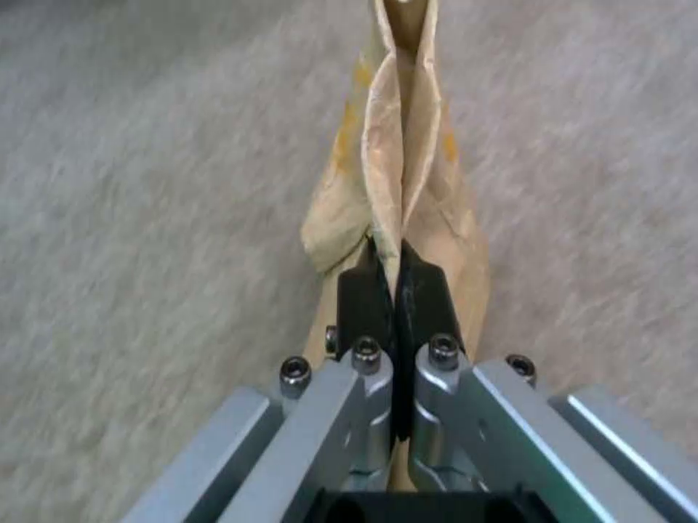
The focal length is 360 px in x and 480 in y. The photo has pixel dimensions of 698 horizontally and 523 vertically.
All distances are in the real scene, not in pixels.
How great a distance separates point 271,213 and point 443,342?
12.4 centimetres

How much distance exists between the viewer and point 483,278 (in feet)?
0.52

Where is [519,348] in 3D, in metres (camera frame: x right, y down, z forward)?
(0.077, 0.029, 0.160)

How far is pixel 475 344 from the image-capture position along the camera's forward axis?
0.15 metres

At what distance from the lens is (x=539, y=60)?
22.6cm

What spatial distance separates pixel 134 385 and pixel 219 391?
4.0 centimetres

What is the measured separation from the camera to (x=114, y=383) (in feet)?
0.53

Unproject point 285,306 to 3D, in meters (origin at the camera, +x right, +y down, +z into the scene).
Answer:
(-0.031, 0.016, 0.172)

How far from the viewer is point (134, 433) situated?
0.502ft

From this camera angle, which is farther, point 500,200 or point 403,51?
point 500,200

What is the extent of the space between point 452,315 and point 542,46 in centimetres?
20.0

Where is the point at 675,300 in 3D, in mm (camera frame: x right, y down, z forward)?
(152, 13, 165)

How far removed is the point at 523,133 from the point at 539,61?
50 mm

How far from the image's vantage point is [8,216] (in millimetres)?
198

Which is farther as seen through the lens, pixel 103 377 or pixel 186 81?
pixel 186 81

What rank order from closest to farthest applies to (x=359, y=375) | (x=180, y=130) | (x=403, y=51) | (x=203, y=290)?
(x=359, y=375) → (x=403, y=51) → (x=203, y=290) → (x=180, y=130)

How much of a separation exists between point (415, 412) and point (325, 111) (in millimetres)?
163

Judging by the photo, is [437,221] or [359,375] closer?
[359,375]

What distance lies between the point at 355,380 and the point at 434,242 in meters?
0.08

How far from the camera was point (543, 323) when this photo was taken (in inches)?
6.44

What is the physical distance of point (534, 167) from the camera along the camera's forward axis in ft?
0.64

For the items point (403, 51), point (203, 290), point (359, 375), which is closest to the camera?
point (359, 375)

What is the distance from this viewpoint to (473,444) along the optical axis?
0.08m
